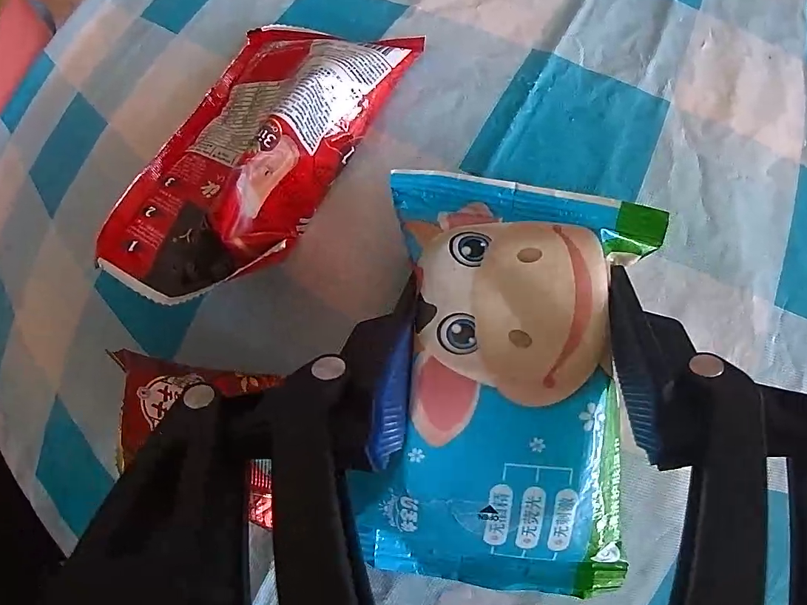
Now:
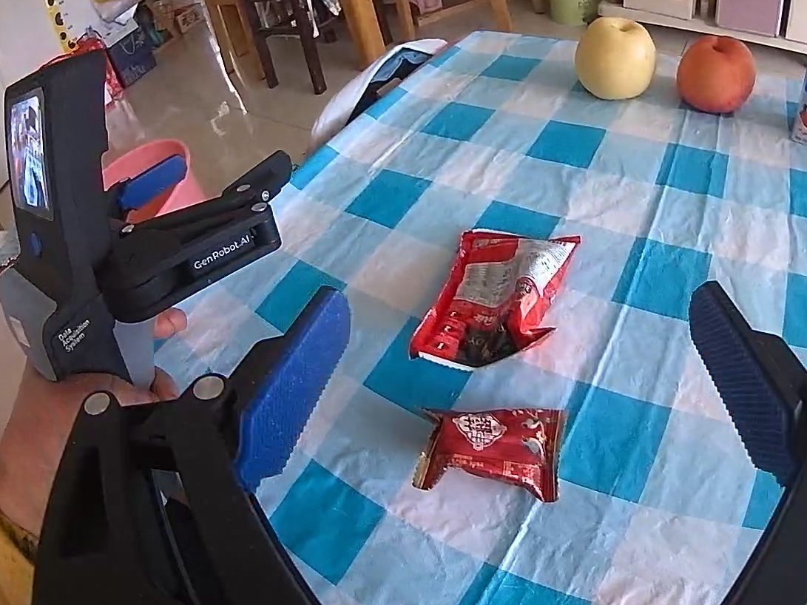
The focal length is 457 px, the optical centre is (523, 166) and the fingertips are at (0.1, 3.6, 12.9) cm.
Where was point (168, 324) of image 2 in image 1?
out of view
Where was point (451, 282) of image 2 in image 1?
[194, 120]
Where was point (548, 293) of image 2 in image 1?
[338, 146]
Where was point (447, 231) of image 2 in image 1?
[235, 32]
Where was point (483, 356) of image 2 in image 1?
[186, 274]
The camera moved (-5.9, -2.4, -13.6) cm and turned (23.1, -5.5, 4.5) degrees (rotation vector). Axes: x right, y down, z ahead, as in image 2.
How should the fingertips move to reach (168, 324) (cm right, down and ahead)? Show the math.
Match in image 1: out of view, so can't triangulate
Estimated depth ≈ 18.0 cm
Right of the camera ≈ -19.3 cm
Down from the camera ≈ 8.6 cm
From the fingertips = (right, down, depth) - fingertips = (-19.3, 8.6, 18.0) - (0.1, 3.6, 12.9) = (-19.4, 5.0, 5.1) cm
Between the fingers? no
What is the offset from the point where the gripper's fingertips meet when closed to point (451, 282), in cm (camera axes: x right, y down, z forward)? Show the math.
Match in image 1: (194, 120)
Lens distortion: too large to triangulate
Estimated depth ≈ 27.2 cm
Right of the camera ≈ -4.4 cm
Down from the camera ≈ 7.2 cm
From the fingertips = (right, down, depth) - fingertips = (-4.4, 7.2, 27.2) - (0.1, 3.6, 12.9) = (-4.5, 3.6, 14.3) cm
Between the fingers? no
